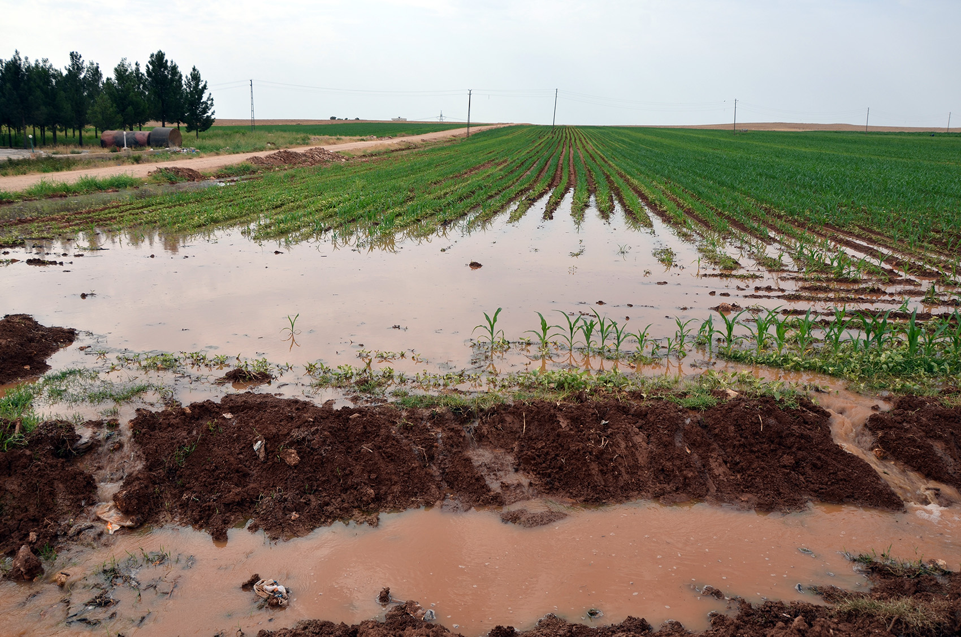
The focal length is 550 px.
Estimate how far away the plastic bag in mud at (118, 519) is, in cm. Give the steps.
Edges: (95, 508), (137, 523)
True span ≈ 31.9 cm
Span in pixels = √((137 − 95)² + (523 − 508)²) = 45 px
Distance = focal length × true span ÷ span in pixels = 550 × 31.9 ÷ 45 = 389.9 cm
